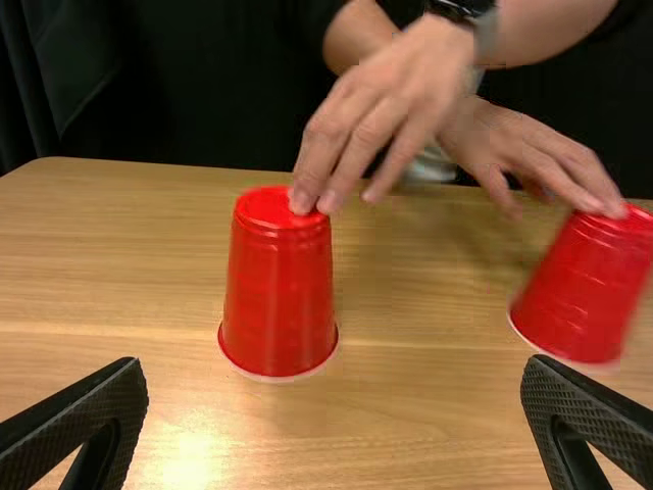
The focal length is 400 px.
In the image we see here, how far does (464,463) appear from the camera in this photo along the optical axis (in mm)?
238

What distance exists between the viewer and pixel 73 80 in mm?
591

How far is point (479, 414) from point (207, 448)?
0.579 feet

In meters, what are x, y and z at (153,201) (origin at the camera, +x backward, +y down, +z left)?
(-0.495, -0.052, 0.219)

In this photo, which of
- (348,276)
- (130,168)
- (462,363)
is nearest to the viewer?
(462,363)

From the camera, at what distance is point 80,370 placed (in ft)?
0.888

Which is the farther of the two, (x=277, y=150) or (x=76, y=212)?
(x=277, y=150)

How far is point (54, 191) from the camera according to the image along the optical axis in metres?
0.492

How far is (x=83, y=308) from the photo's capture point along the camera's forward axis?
1.054 ft

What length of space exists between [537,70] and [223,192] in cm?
49.6

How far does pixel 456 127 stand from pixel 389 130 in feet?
0.414

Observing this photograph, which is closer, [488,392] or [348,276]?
[488,392]

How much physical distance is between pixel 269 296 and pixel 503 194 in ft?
0.764

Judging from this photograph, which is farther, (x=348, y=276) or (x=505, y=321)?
(x=348, y=276)

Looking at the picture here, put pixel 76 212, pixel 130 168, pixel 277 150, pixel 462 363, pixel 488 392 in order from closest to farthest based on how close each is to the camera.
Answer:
pixel 488 392 < pixel 462 363 < pixel 76 212 < pixel 130 168 < pixel 277 150

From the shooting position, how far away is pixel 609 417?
0.062m

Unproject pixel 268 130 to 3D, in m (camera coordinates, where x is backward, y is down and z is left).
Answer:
(-0.654, -0.185, 0.100)

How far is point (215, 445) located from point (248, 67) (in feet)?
1.765

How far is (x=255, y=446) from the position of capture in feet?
0.773

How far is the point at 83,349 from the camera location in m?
0.285

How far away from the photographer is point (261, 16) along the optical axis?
573 millimetres

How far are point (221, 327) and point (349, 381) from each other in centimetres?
10.3

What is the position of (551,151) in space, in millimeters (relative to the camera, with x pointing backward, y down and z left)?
(-325, -75, -182)
